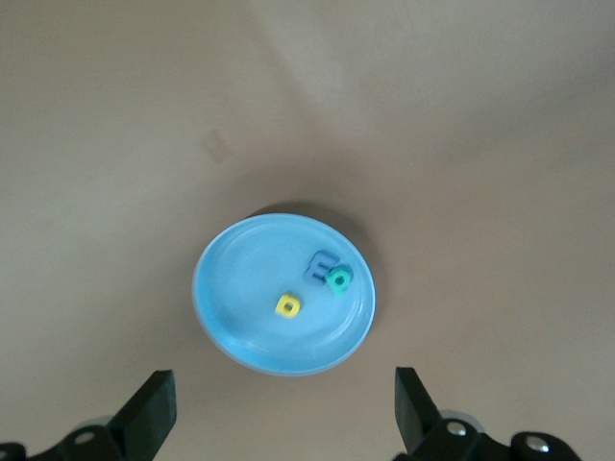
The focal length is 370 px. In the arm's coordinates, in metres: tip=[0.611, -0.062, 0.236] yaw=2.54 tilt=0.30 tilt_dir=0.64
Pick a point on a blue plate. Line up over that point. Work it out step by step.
Blue plate: pixel (267, 258)
Going straight down, the gripper lands at: (322, 210)
Offset right in the image ≈ -0.060 m
Offset up in the image ≈ -0.054 m
Image right, in the arm's axes = (cos(yaw), sin(yaw)) = (cos(2.54), sin(2.54)) = (-0.824, 0.566)
Image up, in the arm's axes = (-sin(yaw), cos(yaw)) = (-0.566, -0.824)
Move = offset right × image right + offset up × image up = -0.060 × (-0.824, 0.566) + (-0.054) × (-0.566, -0.824) = (0.080, 0.011) m
Goal = tip + move = (0.611, -0.062) + (0.080, 0.011) = (0.691, -0.051) m
Distance to move = √(0.080² + 0.011²) = 0.081 m
Already lined up (within 0.02 m)? 0.081 ≥ 0.02, so no
